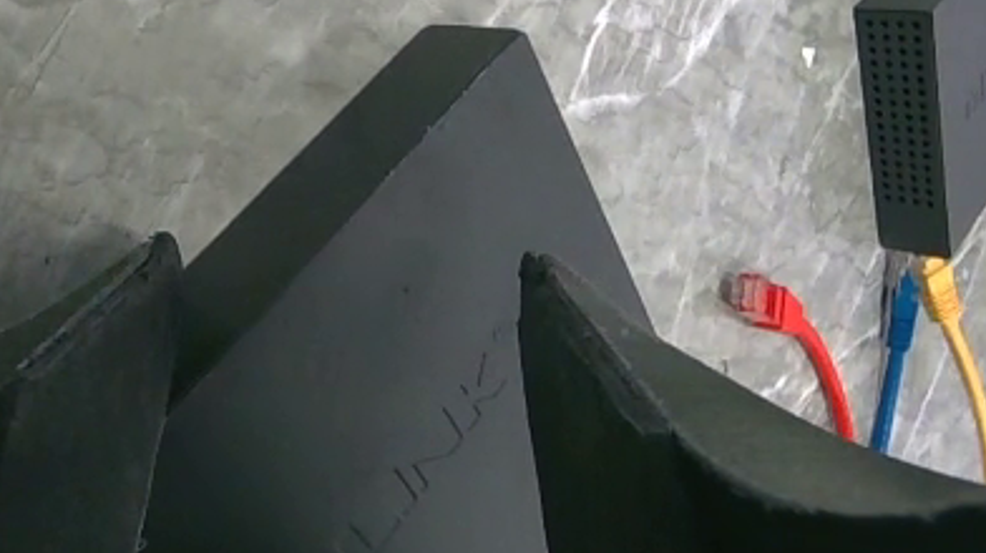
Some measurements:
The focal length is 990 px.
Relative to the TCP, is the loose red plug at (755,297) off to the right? yep
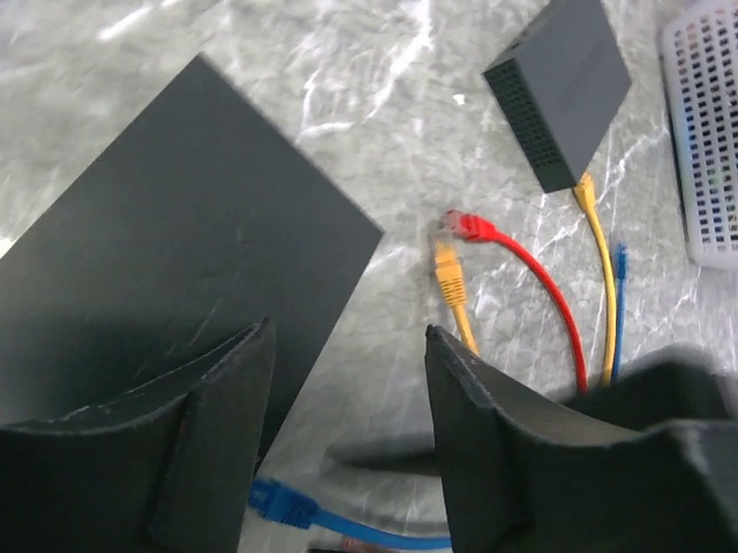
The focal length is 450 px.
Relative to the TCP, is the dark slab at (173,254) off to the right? nope
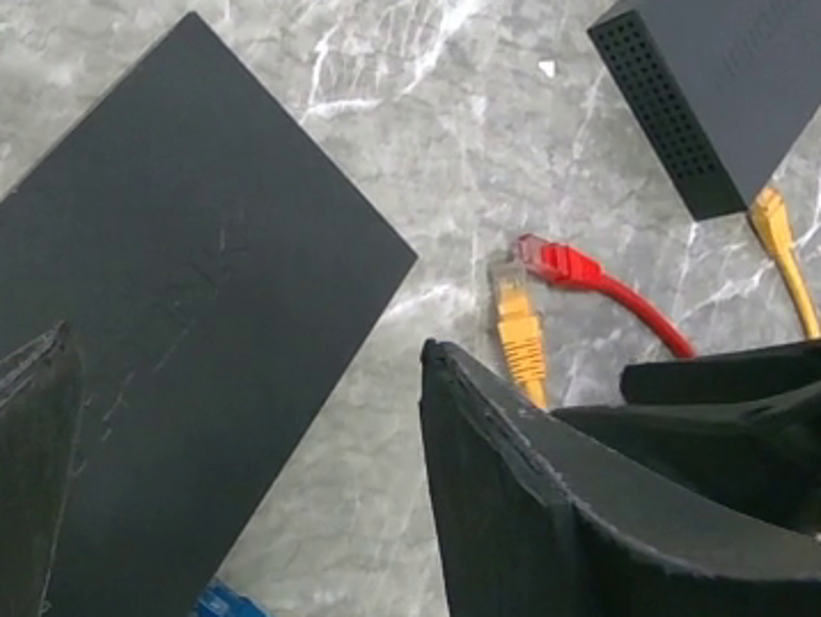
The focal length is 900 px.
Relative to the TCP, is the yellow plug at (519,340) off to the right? yep
